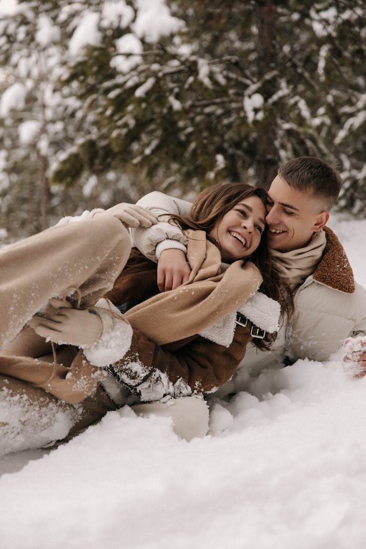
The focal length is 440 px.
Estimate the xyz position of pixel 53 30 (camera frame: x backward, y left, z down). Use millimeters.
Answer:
(-6359, 1855, -3493)

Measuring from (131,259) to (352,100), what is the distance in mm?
5302

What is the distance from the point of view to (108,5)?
5.01m

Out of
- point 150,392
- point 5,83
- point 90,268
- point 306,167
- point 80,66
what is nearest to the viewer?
point 90,268

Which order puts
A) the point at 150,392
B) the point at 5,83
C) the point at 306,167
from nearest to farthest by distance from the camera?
the point at 150,392 → the point at 306,167 → the point at 5,83

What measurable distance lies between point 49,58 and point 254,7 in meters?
5.84

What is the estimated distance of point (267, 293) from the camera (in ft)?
7.45

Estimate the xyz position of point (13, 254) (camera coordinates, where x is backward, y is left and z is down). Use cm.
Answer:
(-150, 57, -7)

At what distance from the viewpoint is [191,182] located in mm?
6480

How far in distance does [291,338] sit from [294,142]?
3.75 meters

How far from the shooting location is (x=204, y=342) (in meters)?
2.05

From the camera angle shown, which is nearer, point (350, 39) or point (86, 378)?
point (86, 378)

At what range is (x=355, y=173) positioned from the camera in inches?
259

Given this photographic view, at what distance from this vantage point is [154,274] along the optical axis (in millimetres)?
2225

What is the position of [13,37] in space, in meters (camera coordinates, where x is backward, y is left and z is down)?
(-6.98, 2.66, -3.73)

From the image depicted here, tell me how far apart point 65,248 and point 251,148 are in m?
5.02

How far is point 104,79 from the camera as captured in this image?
523cm

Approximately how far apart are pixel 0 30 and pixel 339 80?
18.0 ft

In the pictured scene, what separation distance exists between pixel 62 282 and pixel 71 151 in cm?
453

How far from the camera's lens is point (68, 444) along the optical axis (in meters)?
1.70

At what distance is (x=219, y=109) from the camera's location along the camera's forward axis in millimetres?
5820

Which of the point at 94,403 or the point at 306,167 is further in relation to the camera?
the point at 306,167
